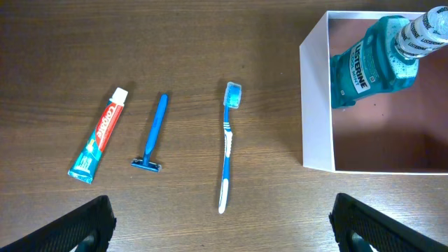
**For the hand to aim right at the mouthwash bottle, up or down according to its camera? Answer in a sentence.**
Seen from the hand camera, aiming at the mouthwash bottle calls for a shift up.

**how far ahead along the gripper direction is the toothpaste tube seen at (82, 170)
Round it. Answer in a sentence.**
The approach depth from the fingertips to the toothpaste tube is about 19 cm.

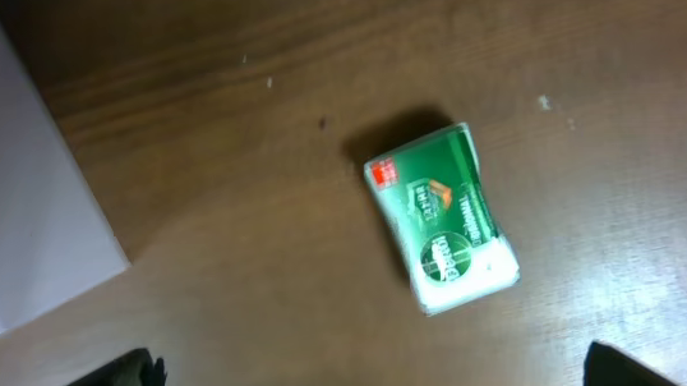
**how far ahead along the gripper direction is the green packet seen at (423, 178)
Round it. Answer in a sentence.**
The approach depth from the fingertips to the green packet is about 13 cm.

